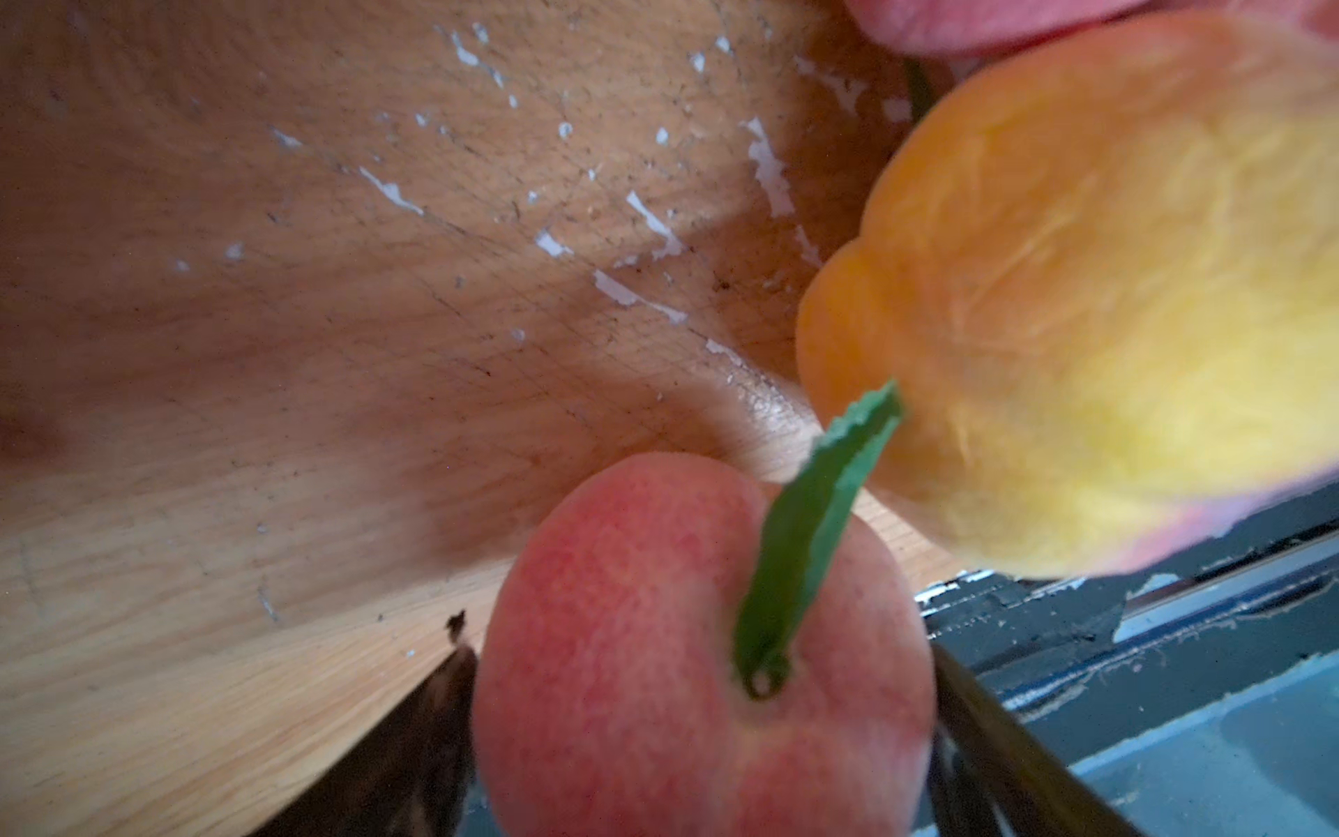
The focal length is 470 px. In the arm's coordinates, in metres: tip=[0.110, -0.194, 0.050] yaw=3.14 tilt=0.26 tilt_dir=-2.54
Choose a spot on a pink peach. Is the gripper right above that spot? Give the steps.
Pink peach: pixel (653, 653)
Going straight down, the gripper lands at: (647, 554)
Gap right in the picture ≈ -0.008 m
Gap up in the picture ≈ 0.027 m (as if seen from straight overhead; perspective puts the point's pixel below the landing spot)
Picture right, in the arm's axes = (cos(yaw), sin(yaw)) = (cos(3.14), sin(3.14)) = (-1.000, 0.002)
Picture up, in the arm's axes = (-sin(yaw), cos(yaw)) = (-0.002, -1.000)
Move = gap right · picture right + gap up · picture up = -0.008 · (-1.000, 0.002) + 0.027 · (-0.002, -1.000) = (0.008, -0.027) m
New position = tip + move = (0.110, -0.194) + (0.008, -0.027) = (0.118, -0.221) m
Distance to move = √(0.008² + (-0.027)²) = 0.028 m
Lined up (within 0.02 m)? 0.028 ≥ 0.02, so no
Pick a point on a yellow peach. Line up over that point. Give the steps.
Yellow peach: pixel (1086, 290)
Going straight down, the gripper lands at: (647, 554)
Gap right in the picture ≈ 0.040 m
Gap up in the picture ≈ 0.072 m
Picture right, in the arm's axes = (cos(yaw), sin(yaw)) = (cos(3.14), sin(3.14)) = (-1.000, 0.002)
Picture up, in the arm's axes = (-sin(yaw), cos(yaw)) = (-0.002, -1.000)
Move = gap right · picture right + gap up · picture up = 0.040 · (-1.000, 0.002) + 0.072 · (-0.002, -1.000) = (-0.040, -0.072) m
New position = tip + move = (0.110, -0.194) + (-0.040, -0.072) = (0.070, -0.266) m
Distance to move = √((-0.040)² + (-0.072)²) = 0.082 m
Lined up before the move (within 0.02 m)? 0.082 ≥ 0.02, so no
